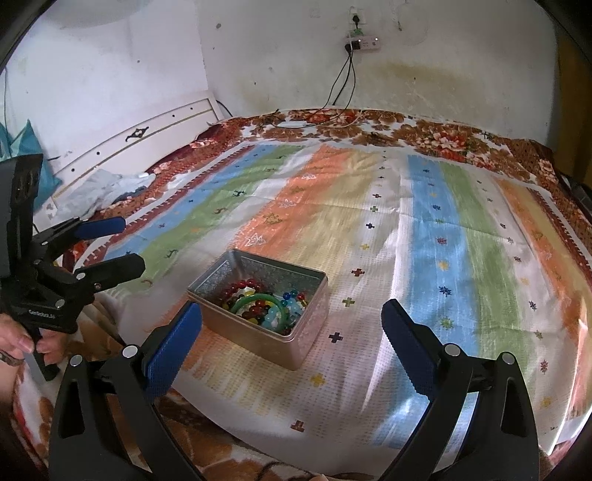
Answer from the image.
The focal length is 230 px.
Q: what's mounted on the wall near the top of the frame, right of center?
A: power strip with black cords
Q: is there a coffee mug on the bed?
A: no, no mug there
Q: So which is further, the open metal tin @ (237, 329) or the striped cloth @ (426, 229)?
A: striped cloth
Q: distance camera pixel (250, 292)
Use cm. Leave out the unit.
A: 31.8
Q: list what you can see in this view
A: open tin, beaded jewelry, striped sheet, floral blanket, headboard, power strip, cords, teal bag, hand, grippers
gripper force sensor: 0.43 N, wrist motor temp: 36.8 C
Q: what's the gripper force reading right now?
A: The gripper force sensor reads 0.43 N.
